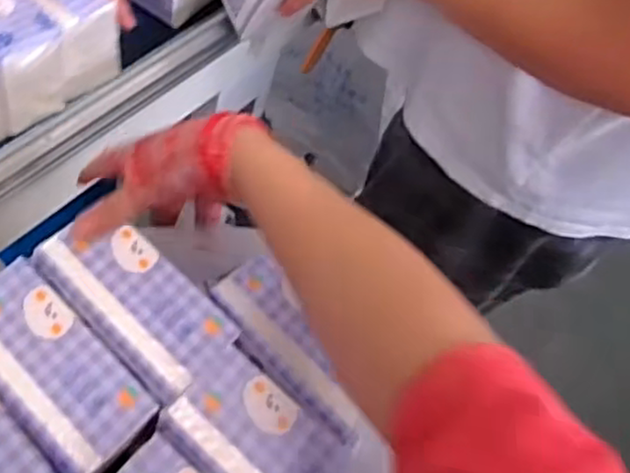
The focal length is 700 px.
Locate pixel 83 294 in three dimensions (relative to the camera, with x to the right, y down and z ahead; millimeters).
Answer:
(-138, 35, 403)

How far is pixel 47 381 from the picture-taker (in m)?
0.380

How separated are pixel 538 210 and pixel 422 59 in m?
0.171

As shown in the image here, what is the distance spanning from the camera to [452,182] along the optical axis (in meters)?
0.730

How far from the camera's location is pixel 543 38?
0.497 metres

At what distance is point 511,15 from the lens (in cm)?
50.1

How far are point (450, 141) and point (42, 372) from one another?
1.494 feet

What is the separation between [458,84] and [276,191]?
339 millimetres

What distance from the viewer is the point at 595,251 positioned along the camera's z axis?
2.561 feet

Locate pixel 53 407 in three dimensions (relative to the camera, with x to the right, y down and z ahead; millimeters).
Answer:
(-143, 93, 376)

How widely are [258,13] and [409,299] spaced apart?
342 mm

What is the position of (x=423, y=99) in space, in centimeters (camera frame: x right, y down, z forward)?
(10.0, -13.6, 70.6)

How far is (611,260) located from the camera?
1.837 m

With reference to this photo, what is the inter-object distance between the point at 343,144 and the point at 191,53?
917 millimetres

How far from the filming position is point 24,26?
0.503 m

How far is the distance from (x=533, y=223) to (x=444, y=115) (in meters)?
0.126

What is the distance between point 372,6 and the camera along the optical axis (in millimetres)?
670

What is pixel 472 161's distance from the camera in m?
0.697
